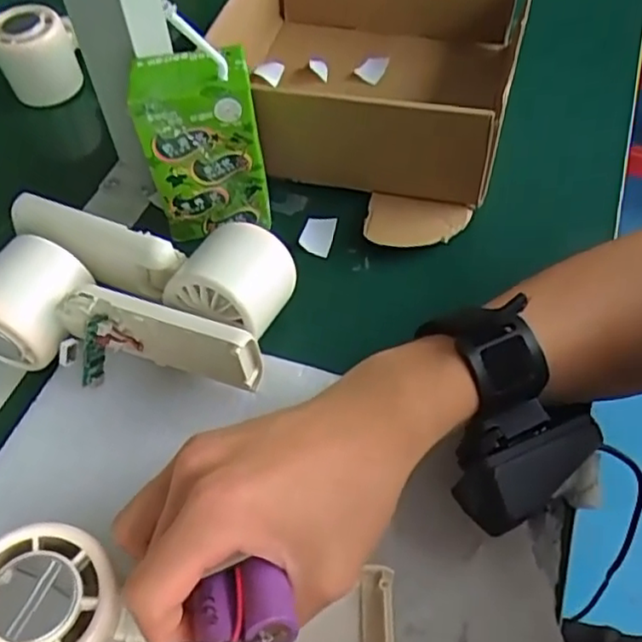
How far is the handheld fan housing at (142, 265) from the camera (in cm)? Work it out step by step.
Edge pixels: (17, 197), (291, 296)
Actual span ≈ 16.4 cm
Apparent span = √((291 − 17)² + (296 − 197)²) = 291 px
Focal length ≈ 650 px
Depth = focal length × actual span ÷ apparent span = 650 × 16.4 ÷ 291 = 36.6 cm
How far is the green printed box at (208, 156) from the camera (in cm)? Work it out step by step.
Edge pixels: (173, 53), (204, 238)
Actual span ≈ 11.2 cm
Apparent span = √((204 − 173)² + (238 − 53)²) = 188 px
Depth = focal length × actual span ÷ apparent span = 650 × 11.2 ÷ 188 = 38.7 cm
